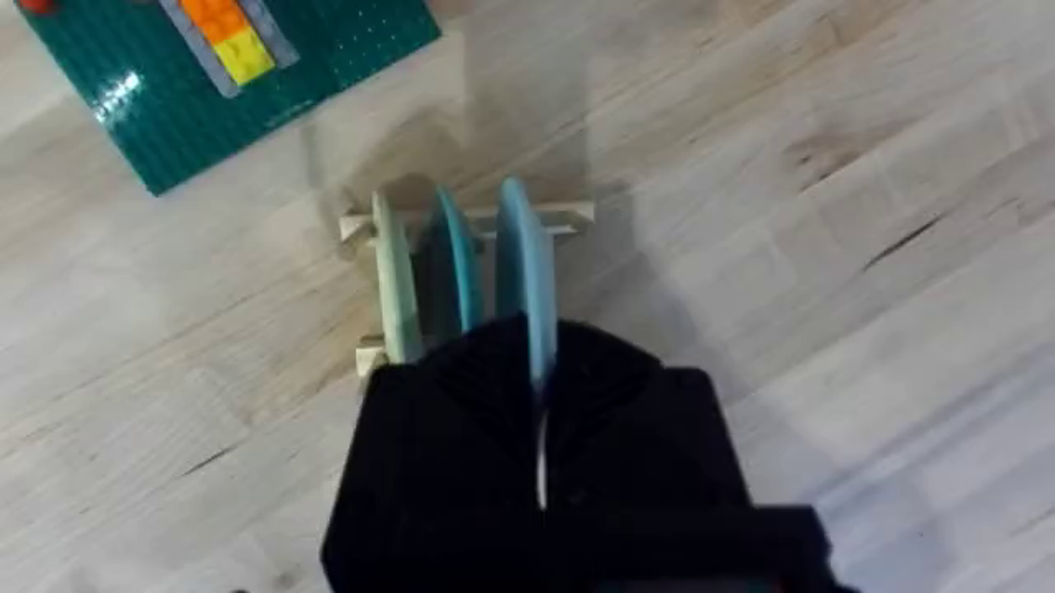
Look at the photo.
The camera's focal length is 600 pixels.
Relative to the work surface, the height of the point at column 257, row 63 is 0.07 meters.
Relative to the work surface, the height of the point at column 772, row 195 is 0.00 meters.
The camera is 0.31 meters above the work surface.
